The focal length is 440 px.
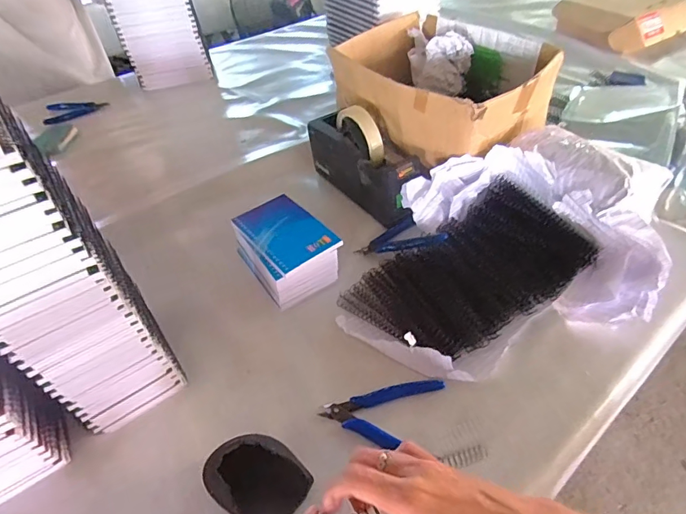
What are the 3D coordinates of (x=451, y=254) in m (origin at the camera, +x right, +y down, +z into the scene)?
(0.138, -0.003, 0.542)

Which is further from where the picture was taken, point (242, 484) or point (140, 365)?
point (140, 365)

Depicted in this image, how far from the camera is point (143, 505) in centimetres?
40.2

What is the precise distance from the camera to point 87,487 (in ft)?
1.375

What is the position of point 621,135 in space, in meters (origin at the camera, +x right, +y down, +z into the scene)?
(0.438, -0.191, 0.650)

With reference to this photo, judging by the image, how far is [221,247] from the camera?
658 mm

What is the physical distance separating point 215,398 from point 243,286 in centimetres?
15.8

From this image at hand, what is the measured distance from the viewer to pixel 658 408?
111.6cm

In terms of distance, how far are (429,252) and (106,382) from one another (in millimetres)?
367

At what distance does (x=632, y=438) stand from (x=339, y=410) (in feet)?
3.455

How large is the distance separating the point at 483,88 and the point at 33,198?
25.37 inches

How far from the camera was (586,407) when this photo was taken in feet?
1.345

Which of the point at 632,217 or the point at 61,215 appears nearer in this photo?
the point at 61,215

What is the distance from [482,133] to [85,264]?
456mm

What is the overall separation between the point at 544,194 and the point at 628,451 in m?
0.903

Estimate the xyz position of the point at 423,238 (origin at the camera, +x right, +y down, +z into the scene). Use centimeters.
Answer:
(10.5, -2.4, 55.6)

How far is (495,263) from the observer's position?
0.529m

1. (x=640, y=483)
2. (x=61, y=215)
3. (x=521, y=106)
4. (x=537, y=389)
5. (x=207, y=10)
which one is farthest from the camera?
(x=207, y=10)

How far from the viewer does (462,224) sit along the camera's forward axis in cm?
57.1

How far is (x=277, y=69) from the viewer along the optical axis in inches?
42.26

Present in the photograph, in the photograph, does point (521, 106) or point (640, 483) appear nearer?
point (521, 106)

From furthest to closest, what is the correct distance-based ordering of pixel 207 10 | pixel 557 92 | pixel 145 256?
pixel 207 10
pixel 557 92
pixel 145 256

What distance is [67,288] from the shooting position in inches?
14.38
